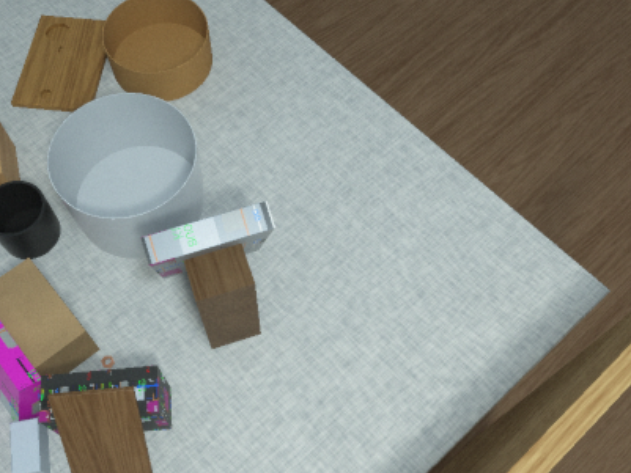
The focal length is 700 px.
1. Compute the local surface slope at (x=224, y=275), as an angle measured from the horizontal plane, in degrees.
0°
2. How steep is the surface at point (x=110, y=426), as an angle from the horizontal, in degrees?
56°
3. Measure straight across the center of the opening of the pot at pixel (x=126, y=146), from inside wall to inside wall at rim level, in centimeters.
16.8 cm
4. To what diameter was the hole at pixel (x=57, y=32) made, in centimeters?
3.4 cm
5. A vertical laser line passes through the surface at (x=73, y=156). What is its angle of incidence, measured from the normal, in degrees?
88°
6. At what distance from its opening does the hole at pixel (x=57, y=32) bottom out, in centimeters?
0.7 cm
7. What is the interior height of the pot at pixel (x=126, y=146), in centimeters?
10.4 cm
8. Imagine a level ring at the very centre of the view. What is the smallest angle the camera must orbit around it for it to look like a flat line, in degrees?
63°
